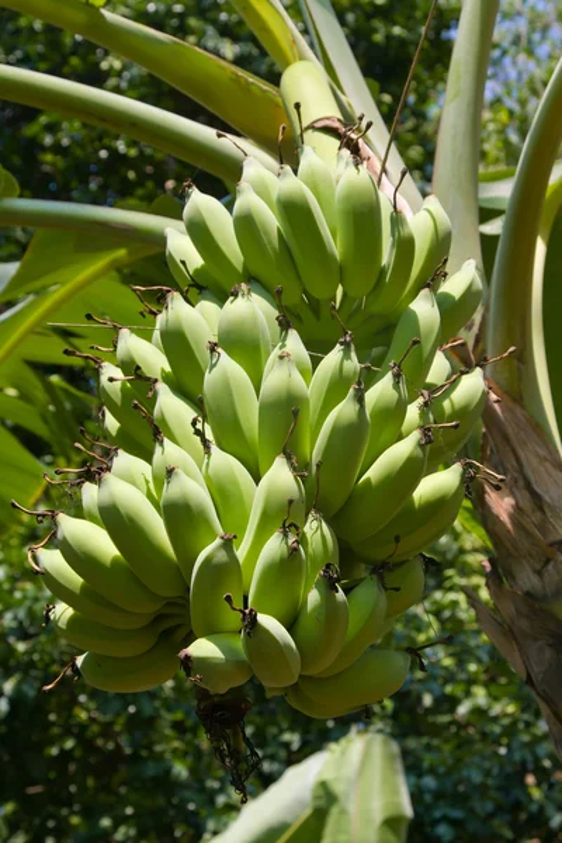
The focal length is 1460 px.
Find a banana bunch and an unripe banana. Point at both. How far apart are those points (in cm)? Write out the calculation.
Banana bunch: pixel (276, 448), depth: about 113.2 cm
Unripe banana: pixel (358, 229), depth: about 123.6 cm
Difference in the image plane: about 19.6 cm
Depth difference = 123.6 - 113.2 = 10.4 cm
Total distance = sqrt(difference in the image plane^2 + depth difference^2) = sqrt(19.6^2 + 10.4^2) = 22.2 cm
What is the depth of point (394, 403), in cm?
114.6
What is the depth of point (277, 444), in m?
1.130
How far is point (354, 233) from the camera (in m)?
1.237
